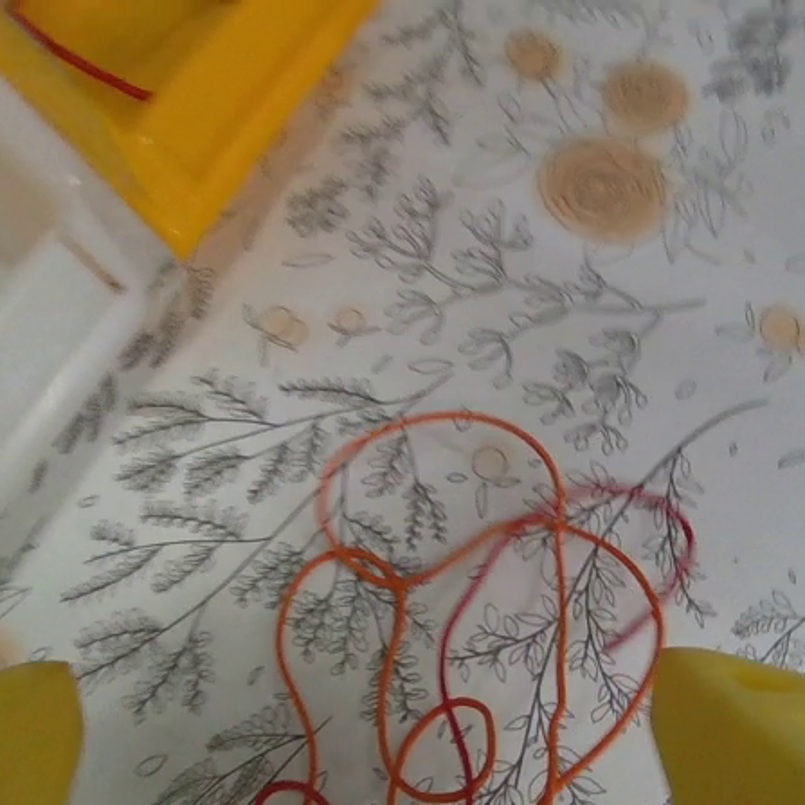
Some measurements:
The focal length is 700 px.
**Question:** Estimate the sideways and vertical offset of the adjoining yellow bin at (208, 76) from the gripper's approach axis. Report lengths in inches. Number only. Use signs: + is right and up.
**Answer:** [-1.4, 3.0]

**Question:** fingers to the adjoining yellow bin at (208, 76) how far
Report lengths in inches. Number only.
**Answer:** 5.7

